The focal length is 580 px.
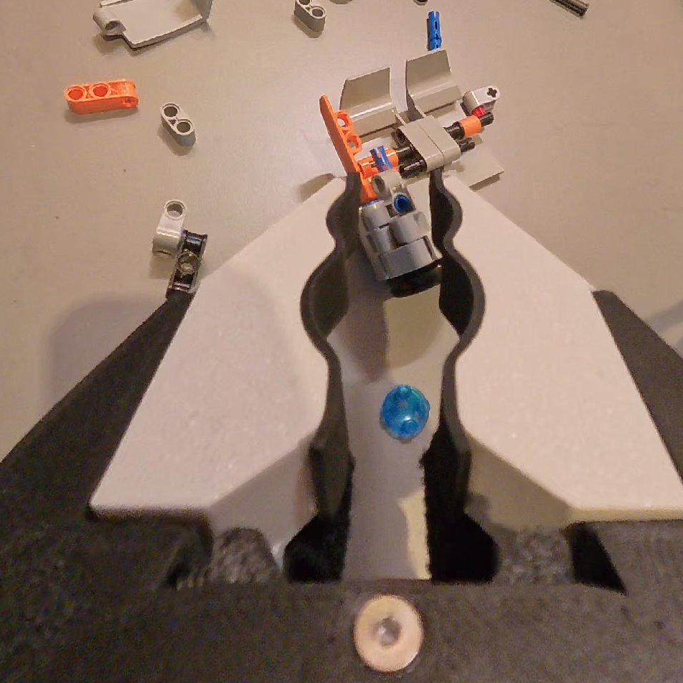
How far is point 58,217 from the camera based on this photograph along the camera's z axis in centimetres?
20.1

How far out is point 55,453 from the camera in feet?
0.248

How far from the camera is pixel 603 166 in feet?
0.768

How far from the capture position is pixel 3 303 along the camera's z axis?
193 mm

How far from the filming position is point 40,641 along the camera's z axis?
2.41 inches

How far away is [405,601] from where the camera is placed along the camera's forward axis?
57 millimetres

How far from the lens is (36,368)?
0.191m
